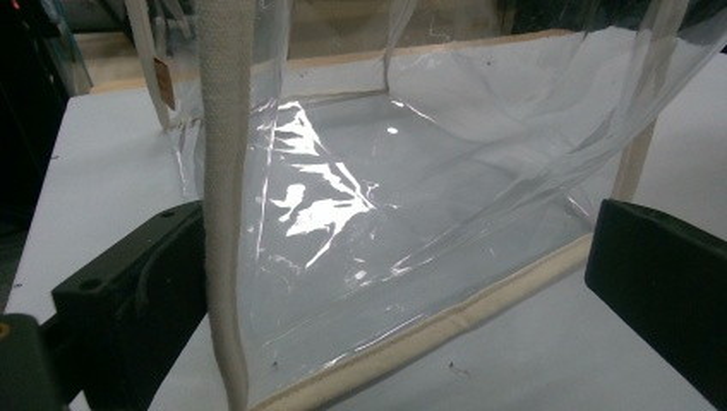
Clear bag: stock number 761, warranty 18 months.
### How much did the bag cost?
Can't tell from the photo.

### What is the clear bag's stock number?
761

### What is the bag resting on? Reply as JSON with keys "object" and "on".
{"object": "bag", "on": "white table"}

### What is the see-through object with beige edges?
It is a clear plastic bag with beige fabric trim.

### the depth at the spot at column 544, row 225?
0.218 meters.

